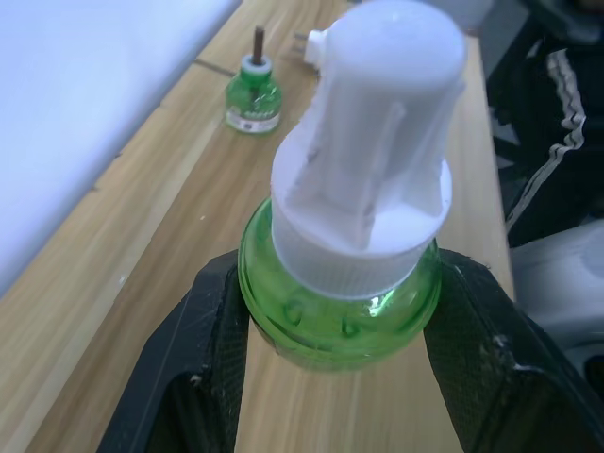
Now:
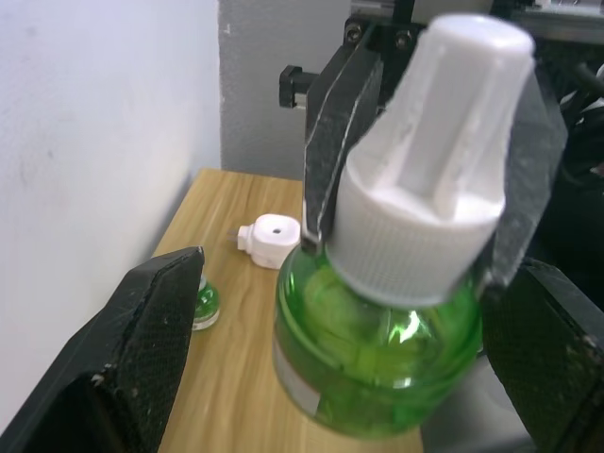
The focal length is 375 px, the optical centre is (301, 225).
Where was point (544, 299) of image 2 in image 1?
on the gripper
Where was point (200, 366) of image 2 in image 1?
[254, 170]
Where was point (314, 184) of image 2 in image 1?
moved
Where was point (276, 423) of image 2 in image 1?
hidden
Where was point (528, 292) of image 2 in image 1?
on the gripper
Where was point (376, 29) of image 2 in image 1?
out of view
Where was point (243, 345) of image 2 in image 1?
hidden
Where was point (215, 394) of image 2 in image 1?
hidden
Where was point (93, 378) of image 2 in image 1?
on the gripper
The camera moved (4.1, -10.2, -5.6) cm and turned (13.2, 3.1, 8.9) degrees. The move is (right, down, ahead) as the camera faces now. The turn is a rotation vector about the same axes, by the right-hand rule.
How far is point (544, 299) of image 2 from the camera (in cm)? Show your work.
Same point in image 1: it moves with the camera, so can't triangulate
Estimated depth: about 7.2 cm
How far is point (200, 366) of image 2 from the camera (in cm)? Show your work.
Same point in image 1: (254, 170)
Lens distortion: small
Corrected for the turn = (254, 170) rotated by (-13.2, -3.1, -8.9) degrees = (232, 266)
Parallax in y = 266 - 366 = -100 px
Pixels from centre = 266 - 225 = 41 px
Depth = (focal length * move down - pixels from centre * move ahead) / parallax = (375 * (-10.2) - 41 * (-5.6)) / (-100) = (-3825 - (-229.6)) / (-100) = -3595.4 / (-100) = 36.0 cm
